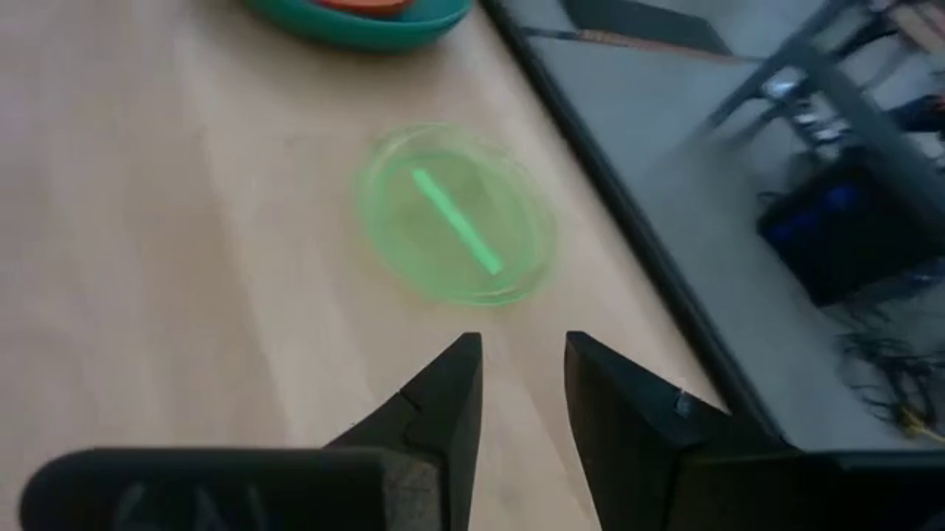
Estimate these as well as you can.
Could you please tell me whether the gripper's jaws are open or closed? They are open.
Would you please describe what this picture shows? A black gripper reaches over a light wooden table with a translucent green round dish holding a bright green strip, a teal bowl at the top edge, and a grey floor with equipment and cables to the right.
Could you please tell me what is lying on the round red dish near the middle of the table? The dish is green, not red; a green stick-like object is on it.
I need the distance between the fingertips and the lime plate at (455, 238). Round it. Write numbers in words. Twenty-four centimetres.
